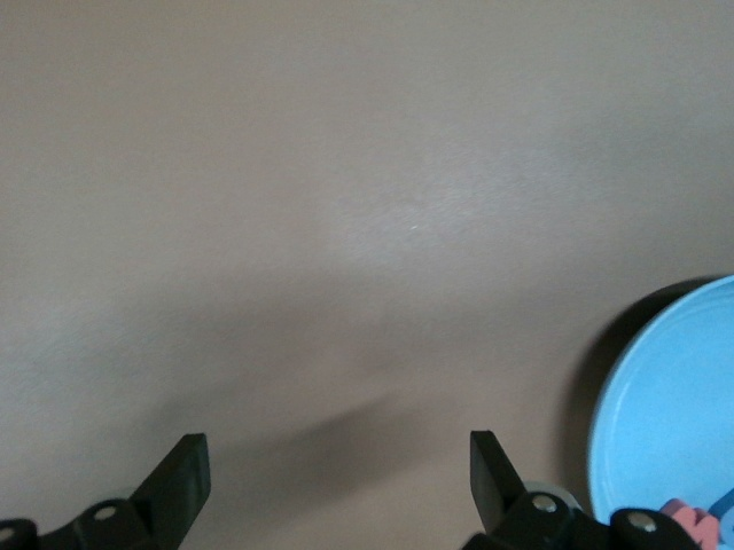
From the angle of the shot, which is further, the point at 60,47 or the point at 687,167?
the point at 687,167

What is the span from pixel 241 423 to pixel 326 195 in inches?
5.01

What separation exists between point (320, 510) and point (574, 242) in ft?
0.651

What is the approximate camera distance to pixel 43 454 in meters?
0.226

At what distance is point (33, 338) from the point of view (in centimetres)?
22.4

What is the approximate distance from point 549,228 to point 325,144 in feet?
0.421

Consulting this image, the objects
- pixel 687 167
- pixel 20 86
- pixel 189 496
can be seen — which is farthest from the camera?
pixel 687 167

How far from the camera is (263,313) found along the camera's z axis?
0.231 m

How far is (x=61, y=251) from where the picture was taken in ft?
0.734

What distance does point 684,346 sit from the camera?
241mm

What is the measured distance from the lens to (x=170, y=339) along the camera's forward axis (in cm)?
22.8

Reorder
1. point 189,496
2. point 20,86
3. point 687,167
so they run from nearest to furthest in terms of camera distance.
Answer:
1. point 189,496
2. point 20,86
3. point 687,167

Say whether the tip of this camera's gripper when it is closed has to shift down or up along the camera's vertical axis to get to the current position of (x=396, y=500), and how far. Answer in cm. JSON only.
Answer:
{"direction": "down", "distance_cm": 6.0}

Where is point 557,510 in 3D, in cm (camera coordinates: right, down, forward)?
(4.3, 5.3, 10.0)

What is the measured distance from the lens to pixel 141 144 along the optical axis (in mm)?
225

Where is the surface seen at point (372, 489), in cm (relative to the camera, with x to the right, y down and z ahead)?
(0.1, 11.4, 23.7)

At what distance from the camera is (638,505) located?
24.0cm

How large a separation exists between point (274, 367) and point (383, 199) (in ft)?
0.343

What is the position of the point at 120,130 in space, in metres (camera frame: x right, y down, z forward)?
(-0.127, -0.075, 0.224)

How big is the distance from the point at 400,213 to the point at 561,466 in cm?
16.4

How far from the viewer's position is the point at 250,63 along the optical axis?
0.746ft

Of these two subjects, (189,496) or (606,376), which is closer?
(189,496)

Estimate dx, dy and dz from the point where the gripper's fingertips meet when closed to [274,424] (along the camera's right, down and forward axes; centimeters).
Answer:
(-3.9, 1.8, 6.9)

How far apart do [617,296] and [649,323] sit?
2.7cm

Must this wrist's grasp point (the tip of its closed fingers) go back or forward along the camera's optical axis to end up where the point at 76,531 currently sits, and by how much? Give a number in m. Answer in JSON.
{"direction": "back", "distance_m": 0.066}

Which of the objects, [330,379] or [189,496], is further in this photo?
[330,379]

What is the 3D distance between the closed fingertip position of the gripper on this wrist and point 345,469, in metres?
0.084
